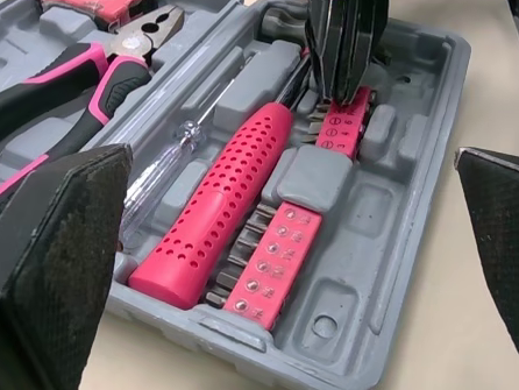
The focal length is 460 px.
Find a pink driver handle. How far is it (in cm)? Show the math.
Position in the image: (215, 199)
Endpoints: (197, 188), (242, 221)
Span in the image = sqrt((242 - 197)^2 + (221 - 188)^2) = 56 px
Actual span ≈ 2.0 cm
Depth = focal length * actual span / span in the image = 460 * 2.0 / 56 = 16.4 cm
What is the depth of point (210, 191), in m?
0.16
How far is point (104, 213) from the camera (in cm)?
8.3
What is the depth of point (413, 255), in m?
0.15
